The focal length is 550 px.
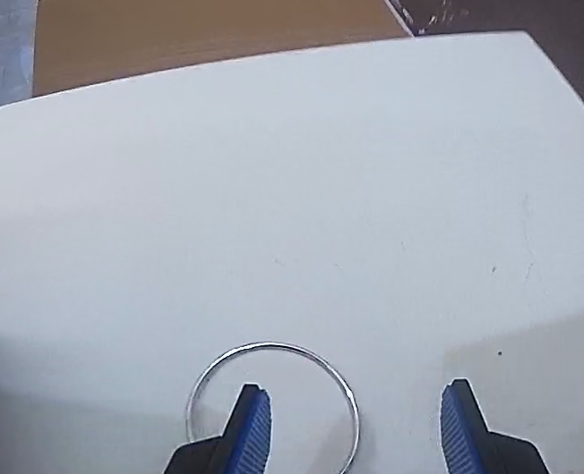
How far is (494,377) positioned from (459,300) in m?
0.03

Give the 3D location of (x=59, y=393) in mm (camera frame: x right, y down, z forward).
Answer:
(-71, 46, 151)

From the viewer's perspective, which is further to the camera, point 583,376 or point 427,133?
point 427,133

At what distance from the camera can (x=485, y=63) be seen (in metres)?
0.26

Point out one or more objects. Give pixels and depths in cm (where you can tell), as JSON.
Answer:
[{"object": "white table", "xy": [268, 212], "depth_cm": 19.5}, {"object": "large silver hoop", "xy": [272, 427]}]

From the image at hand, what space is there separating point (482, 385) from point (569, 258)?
2.77 inches

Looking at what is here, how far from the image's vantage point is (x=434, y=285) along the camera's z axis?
187mm

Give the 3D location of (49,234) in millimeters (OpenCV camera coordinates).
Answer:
(-84, -1, 178)

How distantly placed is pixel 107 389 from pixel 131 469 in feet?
0.08

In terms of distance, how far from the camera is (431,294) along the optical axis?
0.18 m

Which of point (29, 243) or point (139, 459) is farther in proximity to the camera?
point (29, 243)

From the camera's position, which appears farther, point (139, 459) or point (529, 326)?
point (529, 326)

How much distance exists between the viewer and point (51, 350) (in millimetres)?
158

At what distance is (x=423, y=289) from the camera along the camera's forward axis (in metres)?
0.19

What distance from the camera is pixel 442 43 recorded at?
26.0cm

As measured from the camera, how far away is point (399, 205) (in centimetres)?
20.4

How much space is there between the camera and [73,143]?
0.20 metres
